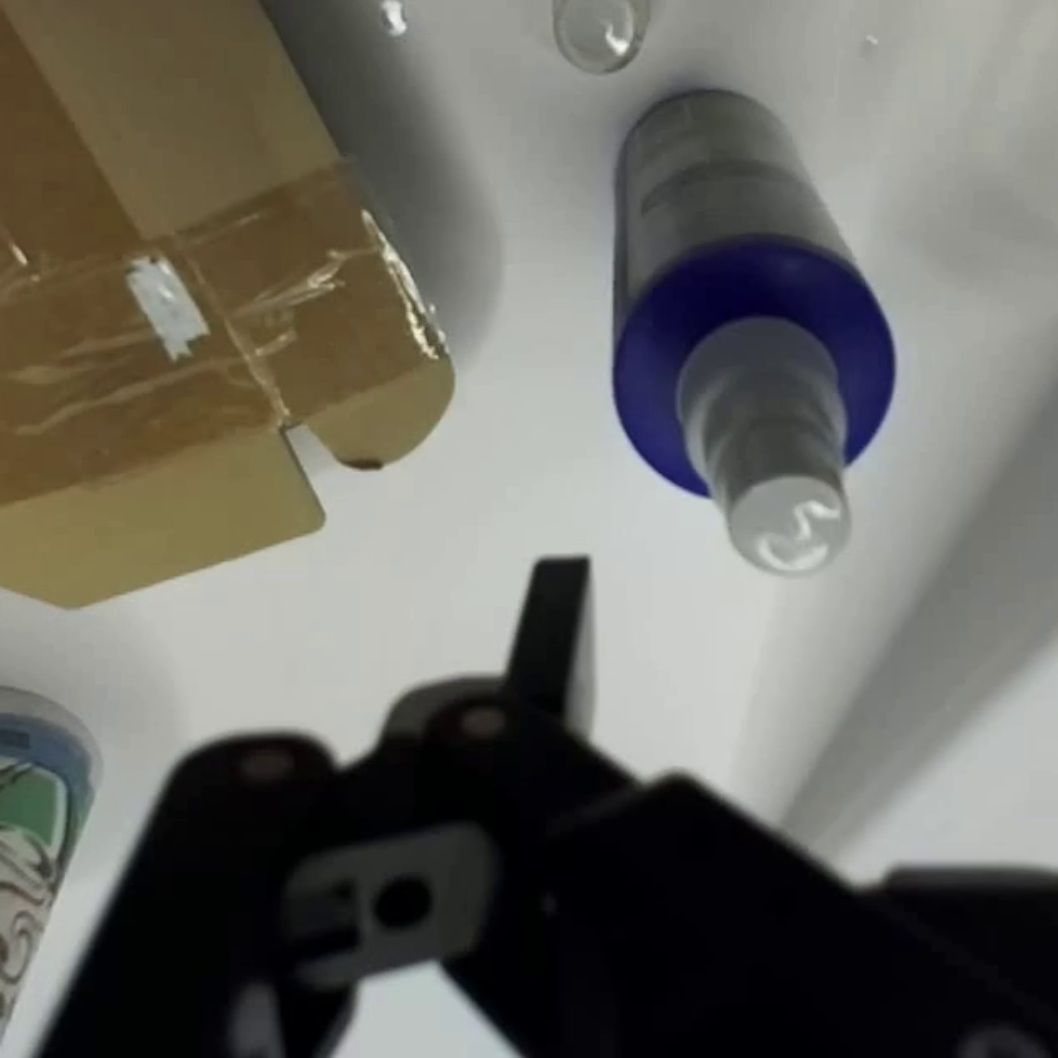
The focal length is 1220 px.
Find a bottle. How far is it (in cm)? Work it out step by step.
Location: (749, 321)
Edge pixels: (617, 333), (889, 333)
Size in the image = 889 − 617 = 272 px
Physical size ≈ 4.7 cm
Distance from the camera = focal length × physical size / size in the image = 1220 × 4.7 / 272 = 21.1 cm
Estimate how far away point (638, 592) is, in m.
0.398
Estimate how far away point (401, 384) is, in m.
0.305
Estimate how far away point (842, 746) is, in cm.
42.1
